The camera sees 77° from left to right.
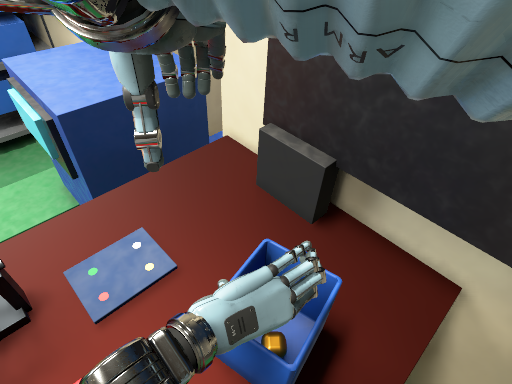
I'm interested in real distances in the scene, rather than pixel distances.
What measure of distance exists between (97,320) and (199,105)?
107.3 centimetres

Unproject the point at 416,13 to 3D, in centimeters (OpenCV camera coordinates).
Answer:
(2.8, -3.1, 5.6)

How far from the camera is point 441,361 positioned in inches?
36.13

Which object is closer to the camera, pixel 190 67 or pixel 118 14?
pixel 118 14

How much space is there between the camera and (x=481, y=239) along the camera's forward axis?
0.598 metres

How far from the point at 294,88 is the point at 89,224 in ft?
2.070

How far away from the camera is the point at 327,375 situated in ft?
1.987

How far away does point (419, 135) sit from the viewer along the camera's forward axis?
59.2 cm

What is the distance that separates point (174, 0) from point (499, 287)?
0.851m

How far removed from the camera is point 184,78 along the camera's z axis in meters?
0.368

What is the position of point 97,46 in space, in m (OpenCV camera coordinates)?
(-0.078, -0.071, 0.157)

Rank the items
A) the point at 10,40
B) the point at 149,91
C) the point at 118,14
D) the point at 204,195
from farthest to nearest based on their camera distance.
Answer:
the point at 10,40 > the point at 204,195 > the point at 149,91 > the point at 118,14

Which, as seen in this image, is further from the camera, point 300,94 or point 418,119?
point 300,94

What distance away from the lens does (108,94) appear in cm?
119.7

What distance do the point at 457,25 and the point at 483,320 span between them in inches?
36.39

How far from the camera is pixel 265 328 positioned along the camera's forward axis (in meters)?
0.387

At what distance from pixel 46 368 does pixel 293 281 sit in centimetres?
51.9

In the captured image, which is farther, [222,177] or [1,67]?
[1,67]

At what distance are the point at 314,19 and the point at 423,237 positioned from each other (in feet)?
2.664

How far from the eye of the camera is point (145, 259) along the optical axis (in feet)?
2.495

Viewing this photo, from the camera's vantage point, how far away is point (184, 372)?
316mm

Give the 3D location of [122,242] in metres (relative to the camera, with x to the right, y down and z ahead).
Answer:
(-0.330, 0.125, 0.794)

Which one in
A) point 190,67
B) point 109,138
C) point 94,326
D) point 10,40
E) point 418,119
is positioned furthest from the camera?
point 10,40
